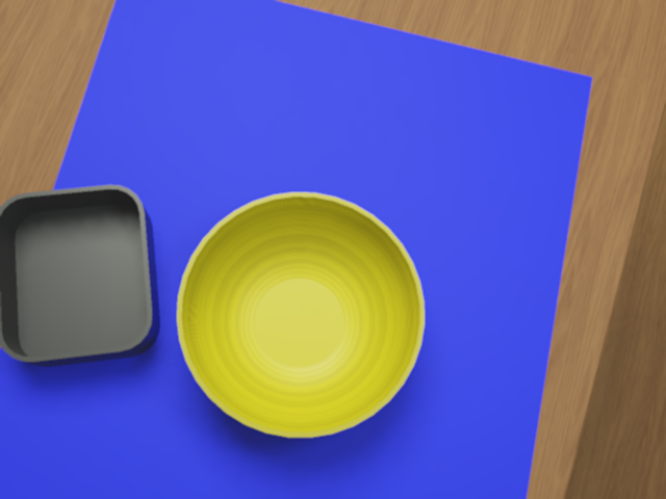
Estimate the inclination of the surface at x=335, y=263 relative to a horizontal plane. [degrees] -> 38
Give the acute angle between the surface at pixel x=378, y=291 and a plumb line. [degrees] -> 42
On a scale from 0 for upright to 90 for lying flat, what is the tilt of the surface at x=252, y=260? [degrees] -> 46
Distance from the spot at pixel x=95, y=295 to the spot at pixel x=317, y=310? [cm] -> 15.5
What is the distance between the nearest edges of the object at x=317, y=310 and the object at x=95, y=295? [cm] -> 2.2
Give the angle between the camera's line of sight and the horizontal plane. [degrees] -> 76
